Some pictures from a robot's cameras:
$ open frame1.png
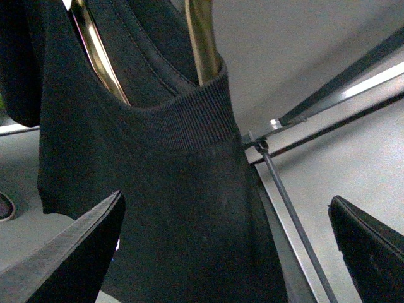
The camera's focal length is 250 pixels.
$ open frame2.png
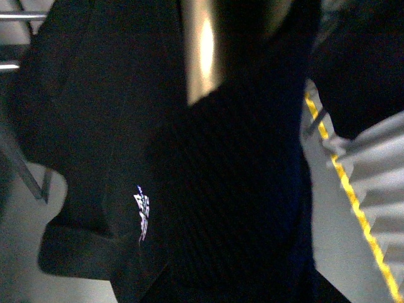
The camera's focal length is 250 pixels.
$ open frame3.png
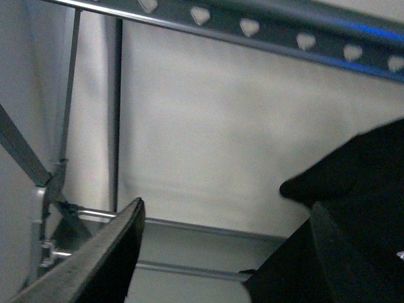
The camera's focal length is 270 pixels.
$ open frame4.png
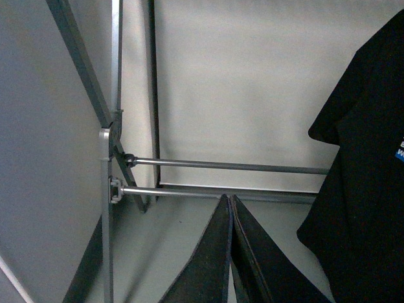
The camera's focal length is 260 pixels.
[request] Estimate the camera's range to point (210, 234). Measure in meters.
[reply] 0.075 m
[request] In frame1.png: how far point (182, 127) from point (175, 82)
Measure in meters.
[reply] 0.021 m
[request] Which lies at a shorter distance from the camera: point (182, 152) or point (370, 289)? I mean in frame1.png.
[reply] Point (370, 289)
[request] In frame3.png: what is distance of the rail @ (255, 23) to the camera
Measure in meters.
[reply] 0.295 m
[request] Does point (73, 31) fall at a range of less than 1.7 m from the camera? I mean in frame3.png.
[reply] Yes
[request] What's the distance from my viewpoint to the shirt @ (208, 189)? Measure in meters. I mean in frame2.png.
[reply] 0.060 m
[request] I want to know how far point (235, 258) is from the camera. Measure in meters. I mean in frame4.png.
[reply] 0.083 m
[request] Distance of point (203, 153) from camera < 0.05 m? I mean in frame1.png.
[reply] No
